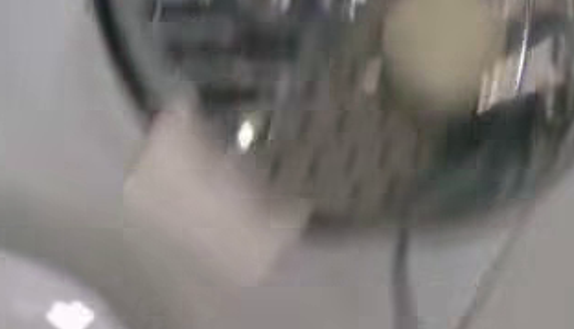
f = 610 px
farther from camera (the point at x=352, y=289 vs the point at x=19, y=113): the point at x=352, y=289
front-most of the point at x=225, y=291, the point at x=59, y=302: the point at x=59, y=302
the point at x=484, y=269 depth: 58 centimeters
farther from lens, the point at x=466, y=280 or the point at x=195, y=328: the point at x=466, y=280
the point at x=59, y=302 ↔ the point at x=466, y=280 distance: 36 centimeters
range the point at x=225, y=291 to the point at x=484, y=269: 26 centimeters
